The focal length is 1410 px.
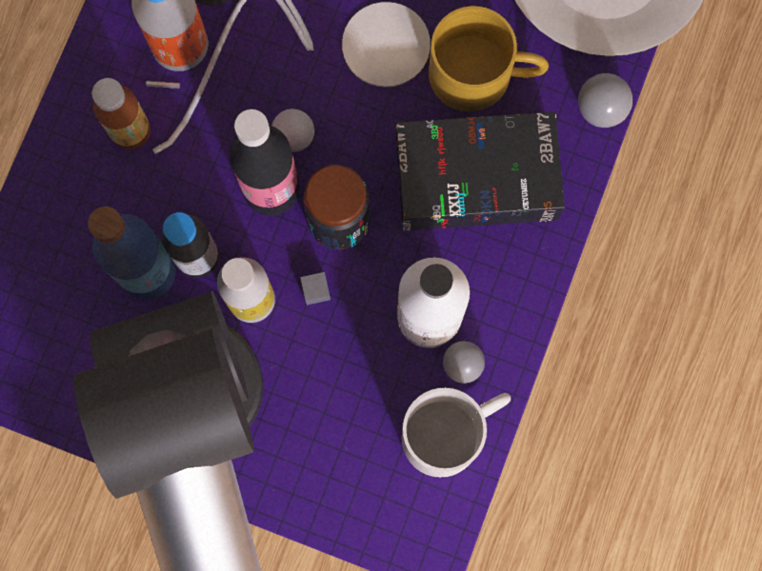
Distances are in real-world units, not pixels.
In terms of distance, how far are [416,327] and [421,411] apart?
0.13 meters

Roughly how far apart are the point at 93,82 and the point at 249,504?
0.48 metres

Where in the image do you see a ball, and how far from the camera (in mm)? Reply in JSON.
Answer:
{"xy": [295, 128], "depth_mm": 1471}

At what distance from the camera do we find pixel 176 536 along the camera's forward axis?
1133 mm

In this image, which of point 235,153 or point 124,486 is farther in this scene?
point 235,153

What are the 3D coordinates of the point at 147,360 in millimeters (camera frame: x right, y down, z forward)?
(-182, 58, 1103)

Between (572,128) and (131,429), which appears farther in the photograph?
(572,128)

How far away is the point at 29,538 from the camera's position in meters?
2.24

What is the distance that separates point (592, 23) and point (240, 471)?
1.999 ft

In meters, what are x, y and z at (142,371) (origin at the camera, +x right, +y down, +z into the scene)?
(-0.184, 0.067, 1.092)

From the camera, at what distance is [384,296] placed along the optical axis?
4.869 ft

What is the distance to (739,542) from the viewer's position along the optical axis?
7.325 ft

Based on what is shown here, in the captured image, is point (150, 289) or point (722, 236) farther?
point (722, 236)

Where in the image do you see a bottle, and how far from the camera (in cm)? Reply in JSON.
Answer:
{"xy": [120, 114], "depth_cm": 141.4}

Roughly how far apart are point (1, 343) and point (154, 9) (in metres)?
0.38

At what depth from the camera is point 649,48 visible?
1510 mm

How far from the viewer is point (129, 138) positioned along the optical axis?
1.47 m

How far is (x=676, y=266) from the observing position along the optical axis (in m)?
2.31

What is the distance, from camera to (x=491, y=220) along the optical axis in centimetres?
147.5
